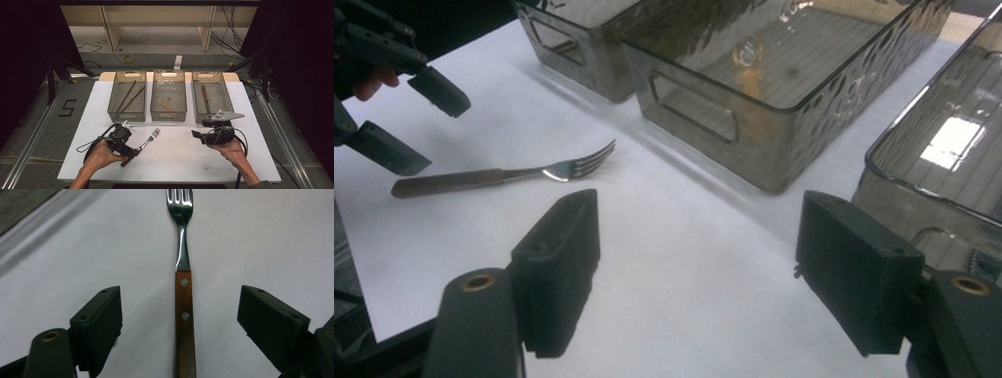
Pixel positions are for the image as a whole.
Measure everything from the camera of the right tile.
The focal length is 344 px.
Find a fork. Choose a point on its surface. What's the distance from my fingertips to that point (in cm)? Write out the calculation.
Where the fingertips would meet: pixel (694, 209), depth ≈ 11.2 cm
Fork: pixel (503, 177), depth ≈ 28.7 cm
Ahead = object depth - fingertip depth = 28.7 - 11.2 = 17.5 cm
Right of the fingertips ≈ -14.7 cm
Down from the fingertips ≈ -1.7 cm
Straight-line distance = sqrt(ahead^2 + right^2 + down^2) = sqrt(17.5^2 + (-14.7)^2 + (-1.7)^2) = 22.9 cm
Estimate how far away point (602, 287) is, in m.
0.218
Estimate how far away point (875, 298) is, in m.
0.070
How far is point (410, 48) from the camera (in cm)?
26.1
